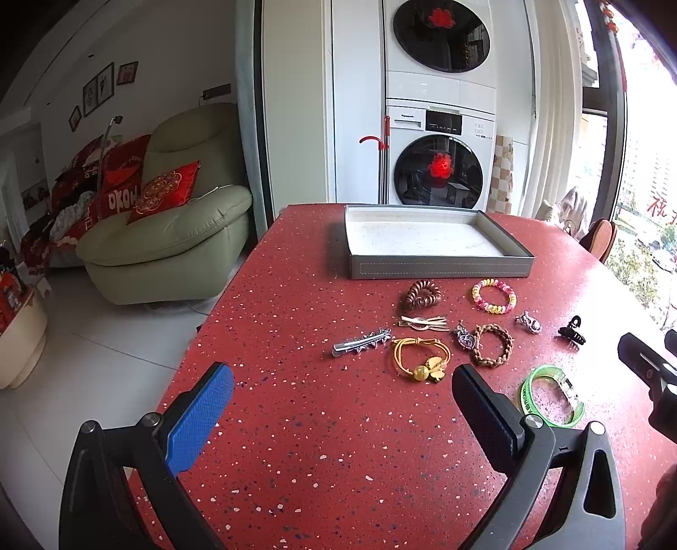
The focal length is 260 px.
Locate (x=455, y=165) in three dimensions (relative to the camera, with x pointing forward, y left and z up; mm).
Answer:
(1162, -600, 649)

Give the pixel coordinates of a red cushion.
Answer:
(123, 196)

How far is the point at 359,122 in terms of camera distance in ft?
3.713

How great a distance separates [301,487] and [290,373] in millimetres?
106

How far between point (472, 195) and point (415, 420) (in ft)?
4.591

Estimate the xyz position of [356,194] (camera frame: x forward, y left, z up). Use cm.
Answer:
(137.4, -8.2, 52.3)

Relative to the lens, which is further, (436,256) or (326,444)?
(436,256)

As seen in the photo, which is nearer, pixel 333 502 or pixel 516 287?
pixel 333 502

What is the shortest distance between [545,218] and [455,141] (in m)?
0.611

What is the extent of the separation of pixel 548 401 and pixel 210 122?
177.3cm

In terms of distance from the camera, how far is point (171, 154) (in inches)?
47.38

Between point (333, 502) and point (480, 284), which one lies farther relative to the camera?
point (480, 284)

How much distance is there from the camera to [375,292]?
32.0 cm

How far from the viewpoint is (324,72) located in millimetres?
769

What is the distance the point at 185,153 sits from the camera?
3.936 ft

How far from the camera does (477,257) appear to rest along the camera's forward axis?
30.9 centimetres

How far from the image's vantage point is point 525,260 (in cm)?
32.0

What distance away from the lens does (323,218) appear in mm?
532
